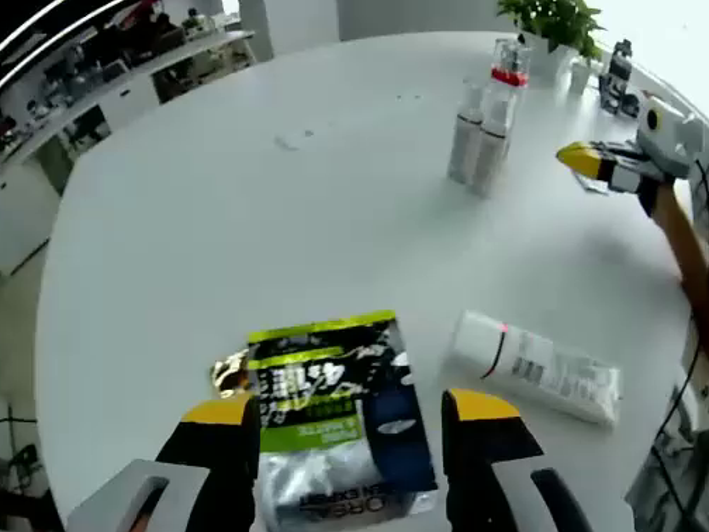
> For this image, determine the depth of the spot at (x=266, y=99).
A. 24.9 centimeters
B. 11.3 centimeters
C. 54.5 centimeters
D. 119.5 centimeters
C
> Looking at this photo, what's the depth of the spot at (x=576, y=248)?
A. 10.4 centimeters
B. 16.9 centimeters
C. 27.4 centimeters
C
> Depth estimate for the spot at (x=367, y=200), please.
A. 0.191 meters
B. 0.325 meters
B
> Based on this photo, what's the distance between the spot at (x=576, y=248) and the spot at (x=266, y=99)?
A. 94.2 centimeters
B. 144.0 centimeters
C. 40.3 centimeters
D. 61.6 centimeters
D
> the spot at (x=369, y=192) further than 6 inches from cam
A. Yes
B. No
A
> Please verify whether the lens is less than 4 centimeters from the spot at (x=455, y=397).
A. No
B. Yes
A
